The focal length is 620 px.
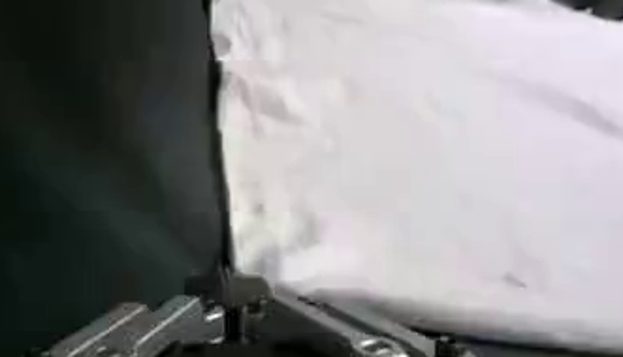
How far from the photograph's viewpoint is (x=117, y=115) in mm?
277

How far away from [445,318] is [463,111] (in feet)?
0.54

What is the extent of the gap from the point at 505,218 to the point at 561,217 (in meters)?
0.03

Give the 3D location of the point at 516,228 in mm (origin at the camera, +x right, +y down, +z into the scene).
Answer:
(89, 22, 301)

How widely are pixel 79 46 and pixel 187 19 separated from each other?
82 mm

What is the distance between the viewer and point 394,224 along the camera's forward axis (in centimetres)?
27.9

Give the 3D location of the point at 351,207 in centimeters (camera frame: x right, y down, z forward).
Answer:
(1.5, 1.2, 28.0)

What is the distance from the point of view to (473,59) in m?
0.44

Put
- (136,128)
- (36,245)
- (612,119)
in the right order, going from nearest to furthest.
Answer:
1. (36,245)
2. (136,128)
3. (612,119)

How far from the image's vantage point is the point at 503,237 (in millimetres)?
293

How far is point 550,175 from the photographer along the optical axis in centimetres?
34.7

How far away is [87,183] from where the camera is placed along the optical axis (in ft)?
0.78

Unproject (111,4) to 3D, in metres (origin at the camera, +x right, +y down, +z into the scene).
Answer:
(-0.122, -0.107, 0.362)

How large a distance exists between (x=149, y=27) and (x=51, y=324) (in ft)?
0.71

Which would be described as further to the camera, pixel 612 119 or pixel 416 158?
pixel 612 119

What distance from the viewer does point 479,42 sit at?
46.8 cm

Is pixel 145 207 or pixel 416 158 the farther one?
pixel 416 158

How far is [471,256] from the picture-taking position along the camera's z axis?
0.28 m

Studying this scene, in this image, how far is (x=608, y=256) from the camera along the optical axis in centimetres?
30.4

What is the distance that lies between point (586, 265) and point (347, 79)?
15.5cm

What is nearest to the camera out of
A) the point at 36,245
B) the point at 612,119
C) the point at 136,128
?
the point at 36,245

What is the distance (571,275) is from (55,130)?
22.8 cm

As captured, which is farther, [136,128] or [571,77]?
[571,77]
